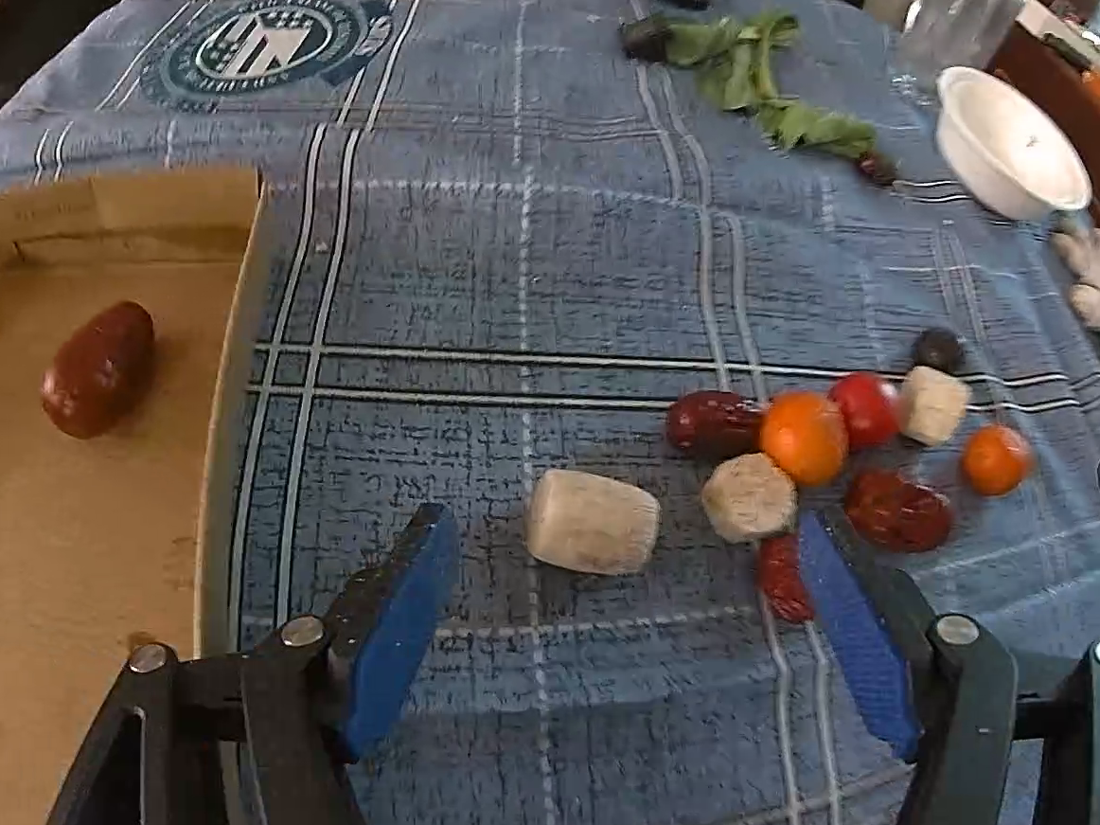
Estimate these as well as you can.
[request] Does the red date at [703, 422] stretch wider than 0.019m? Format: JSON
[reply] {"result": true}
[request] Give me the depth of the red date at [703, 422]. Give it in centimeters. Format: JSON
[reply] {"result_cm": 17.9}
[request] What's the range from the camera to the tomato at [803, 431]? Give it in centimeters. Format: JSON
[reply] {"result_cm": 17.8}
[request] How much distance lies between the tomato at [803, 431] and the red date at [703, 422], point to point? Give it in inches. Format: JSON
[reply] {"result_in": 1.3}
